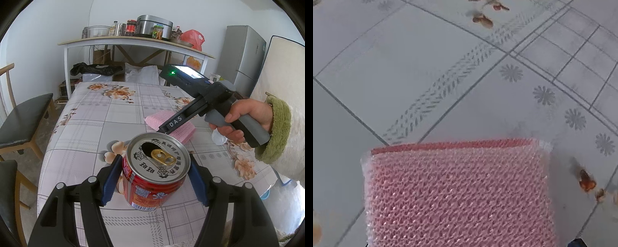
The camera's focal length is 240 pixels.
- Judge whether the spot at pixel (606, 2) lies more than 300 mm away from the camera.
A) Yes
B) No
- B) No
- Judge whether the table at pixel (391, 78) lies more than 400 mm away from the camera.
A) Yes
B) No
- B) No
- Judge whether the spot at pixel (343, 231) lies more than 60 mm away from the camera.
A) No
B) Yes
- B) Yes
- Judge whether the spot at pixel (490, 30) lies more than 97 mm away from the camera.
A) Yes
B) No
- A) Yes
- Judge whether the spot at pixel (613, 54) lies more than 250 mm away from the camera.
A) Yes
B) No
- B) No
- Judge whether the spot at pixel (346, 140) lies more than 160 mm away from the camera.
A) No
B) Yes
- A) No
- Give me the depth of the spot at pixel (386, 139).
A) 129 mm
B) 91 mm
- A) 129 mm
